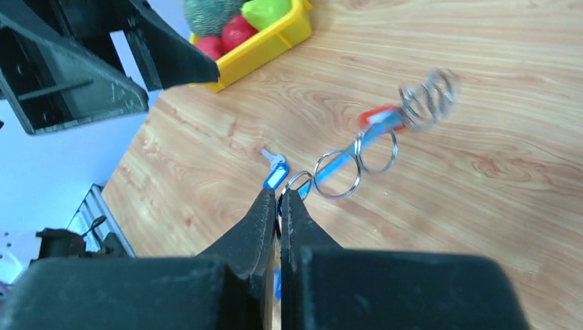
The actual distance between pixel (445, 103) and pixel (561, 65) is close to 98 millimetres.
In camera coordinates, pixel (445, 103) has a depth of 352 millimetres.
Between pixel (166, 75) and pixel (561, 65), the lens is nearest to pixel (166, 75).
